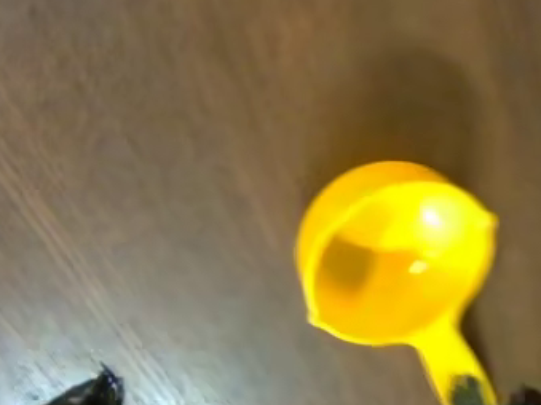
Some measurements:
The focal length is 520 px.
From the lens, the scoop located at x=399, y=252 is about 19.7 cm away.
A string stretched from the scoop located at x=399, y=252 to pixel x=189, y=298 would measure 8.2 cm.
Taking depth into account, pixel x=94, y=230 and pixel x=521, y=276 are 17.2 cm apart.
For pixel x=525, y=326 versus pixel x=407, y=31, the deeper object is pixel x=525, y=326.
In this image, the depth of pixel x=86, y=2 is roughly 16.2 cm.
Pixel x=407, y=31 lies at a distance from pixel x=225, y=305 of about 12.0 cm.
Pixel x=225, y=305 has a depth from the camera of 20.1 cm.
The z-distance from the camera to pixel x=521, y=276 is 21.2 cm.
